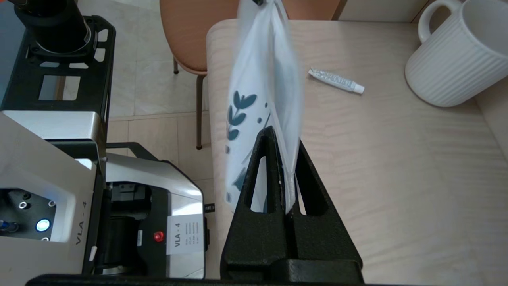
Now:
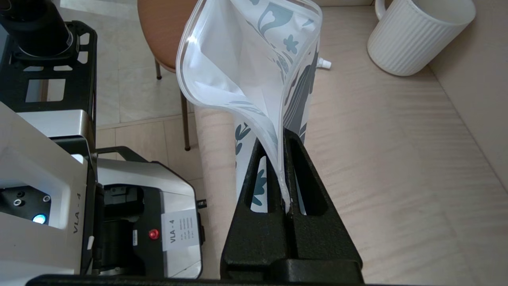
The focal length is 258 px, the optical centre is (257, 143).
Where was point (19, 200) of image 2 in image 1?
[24, 203]
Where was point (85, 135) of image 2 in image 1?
[96, 138]
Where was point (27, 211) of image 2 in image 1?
[31, 215]
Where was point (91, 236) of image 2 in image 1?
[94, 247]
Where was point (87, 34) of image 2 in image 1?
[106, 30]
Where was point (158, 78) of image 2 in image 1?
[175, 72]
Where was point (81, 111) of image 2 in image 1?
[93, 113]
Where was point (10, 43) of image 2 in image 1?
[27, 37]
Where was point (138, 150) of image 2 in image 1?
[150, 146]
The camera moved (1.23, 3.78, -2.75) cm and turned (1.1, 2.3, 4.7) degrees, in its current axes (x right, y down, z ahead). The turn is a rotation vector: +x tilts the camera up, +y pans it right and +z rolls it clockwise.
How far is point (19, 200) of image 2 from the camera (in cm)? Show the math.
Same point in image 1: (24, 203)
Lens distortion: small
Without the rotation = (24, 203) rotated by (-1.1, -2.3, -4.7) degrees = (9, 231)
Parallax in y = 231 − 200 = 31 px
Pixels from centre = 231 − 143 = 88 px
Depth = (focal length × move down − pixels from centre × move ahead) / parallax = (258 × 3.78 − 88 × (-2.75)) / 31 = (975.24 − (-242)) / 31 = 1217.24 / 31 = 39.3 cm
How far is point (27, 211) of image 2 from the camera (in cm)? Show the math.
Same point in image 1: (31, 215)
Lens distortion: small
Without the rotation = (31, 215) rotated by (-1.1, -2.3, -4.7) degrees = (18, 243)
Parallax in y = 243 − 211 = 32 px
Pixels from centre = 243 − 143 = 100 px
Depth = (focal length × move down − pixels from centre × move ahead) / parallax = (258 × 3.78 − 100 × (-2.75)) / 32 = (975.24 − (-275)) / 32 = 1250.24 / 32 = 39.1 cm
